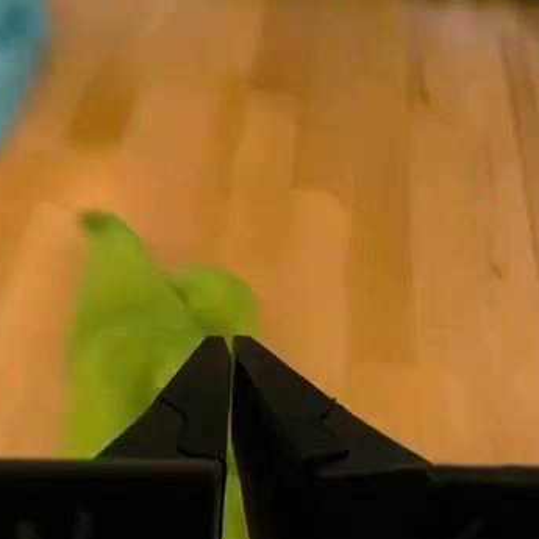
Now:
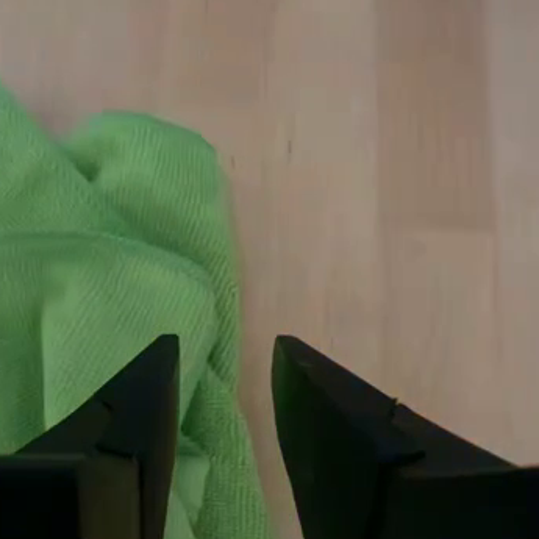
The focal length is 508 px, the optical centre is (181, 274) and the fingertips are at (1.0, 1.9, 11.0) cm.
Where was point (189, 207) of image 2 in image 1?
[240, 325]
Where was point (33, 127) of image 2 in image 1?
[153, 265]
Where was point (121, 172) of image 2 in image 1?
[202, 299]
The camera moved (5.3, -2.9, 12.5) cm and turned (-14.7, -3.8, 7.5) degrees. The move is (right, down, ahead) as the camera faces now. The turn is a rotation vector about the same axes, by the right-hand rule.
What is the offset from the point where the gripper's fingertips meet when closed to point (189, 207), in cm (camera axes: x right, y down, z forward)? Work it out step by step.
Same point in image 1: (240, 325)
Lens distortion: small
Without the rotation = (240, 325) rotated by (14.7, 3.8, -7.5) degrees = (273, 183)
Disparity in x = 273 − 189 = 84 px
Pixels from centre = 273 − 181 = 92 px
Depth = (focal length × move right − pixels from centre × move ahead) ÷ disparity = (508 × 5.3 − 92 × 12.5) ÷ 84 = (2692.4 − 1150) ÷ 84 = 1542.4 ÷ 84 = 18.4 cm
Right of the camera = (x − centre x) × depth ÷ focal length = (189 − 181) × 18.4 ÷ 508 = 0.3 cm
Down from the camera = (y − centre y) × depth ÷ focal length = (207 − 274) × 18.4 ÷ 508 = -2.4 cm
From the fingertips = (right, down, depth) − fingertips = (0.3, -2.4, 18.4) − (1.0, 1.9, 11.0) = (-0.7, -4.3, 7.4) cm
If I closed now, would that point be between the fingertips? no
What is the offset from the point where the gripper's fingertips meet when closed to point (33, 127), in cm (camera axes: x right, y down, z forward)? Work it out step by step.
Same point in image 1: (153, 265)
Lens distortion: small
Without the rotation = (153, 265) rotated by (14.7, 3.8, -7.5) degrees = (177, 133)
Disparity in x = 177 − 33 = 144 px
Pixels from centre = 177 − 181 = -4 px
Depth = (focal length × move right − pixels from centre × move ahead) ÷ disparity = (508 × 5.3 − (-4) × 12.5) ÷ 144 = (2692.4 − (-50)) ÷ 144 = 2742.4 ÷ 144 = 19.0 cm
Right of the camera = (x − centre x) × depth ÷ focal length = (33 − 181) × 19.0 ÷ 508 = -5.5 cm
Down from the camera = (y − centre y) × depth ÷ focal length = (127 − 274) × 19.0 ÷ 508 = -5.5 cm
From the fingertips = (right, down, depth) − fingertips = (-5.5, -5.5, 19.0) − (1.0, 1.9, 11.0) = (-6.5, -7.4, 8.0) cm
If I closed now, would that point be between the fingertips? no
